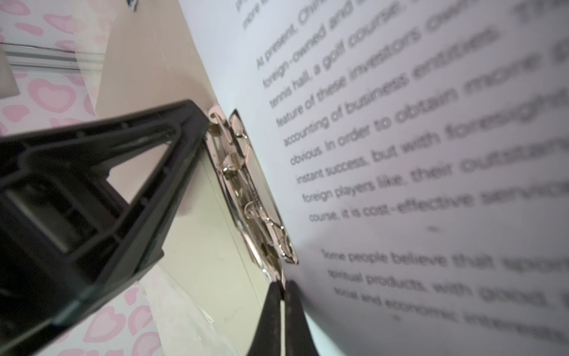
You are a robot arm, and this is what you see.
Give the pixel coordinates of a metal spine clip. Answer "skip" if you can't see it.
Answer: x=247, y=178
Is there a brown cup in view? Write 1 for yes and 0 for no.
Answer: 0
